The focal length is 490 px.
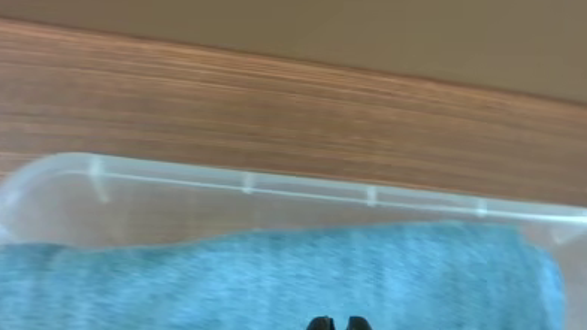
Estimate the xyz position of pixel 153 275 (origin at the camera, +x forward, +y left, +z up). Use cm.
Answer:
(17.2, 4.8, -3.8)

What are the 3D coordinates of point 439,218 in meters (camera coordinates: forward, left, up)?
(0.202, -0.063, -0.023)

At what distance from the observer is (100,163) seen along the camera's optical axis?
0.626ft

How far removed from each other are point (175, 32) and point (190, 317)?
25.9 cm

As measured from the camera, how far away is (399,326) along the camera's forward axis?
17.4 centimetres

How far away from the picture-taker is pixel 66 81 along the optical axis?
0.355 meters

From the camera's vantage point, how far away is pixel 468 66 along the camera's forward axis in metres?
0.389

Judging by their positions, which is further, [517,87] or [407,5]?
[517,87]

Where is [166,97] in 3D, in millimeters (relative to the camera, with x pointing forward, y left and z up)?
(361, 90, 48)

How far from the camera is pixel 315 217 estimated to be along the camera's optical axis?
0.207 metres

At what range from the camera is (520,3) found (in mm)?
320

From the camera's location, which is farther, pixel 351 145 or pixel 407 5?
pixel 351 145

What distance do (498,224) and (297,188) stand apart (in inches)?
3.51

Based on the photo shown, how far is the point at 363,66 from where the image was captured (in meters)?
0.397

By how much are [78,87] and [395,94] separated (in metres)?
0.236

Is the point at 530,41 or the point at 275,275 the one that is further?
the point at 530,41

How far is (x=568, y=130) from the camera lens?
0.409 metres

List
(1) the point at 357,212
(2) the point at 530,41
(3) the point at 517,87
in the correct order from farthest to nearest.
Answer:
(3) the point at 517,87 > (2) the point at 530,41 > (1) the point at 357,212

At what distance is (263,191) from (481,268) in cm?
9.3

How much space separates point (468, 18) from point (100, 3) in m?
0.257

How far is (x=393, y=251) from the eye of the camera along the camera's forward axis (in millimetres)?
185

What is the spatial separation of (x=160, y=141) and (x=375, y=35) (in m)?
0.174

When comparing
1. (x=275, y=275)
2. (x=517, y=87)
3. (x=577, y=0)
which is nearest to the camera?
(x=275, y=275)
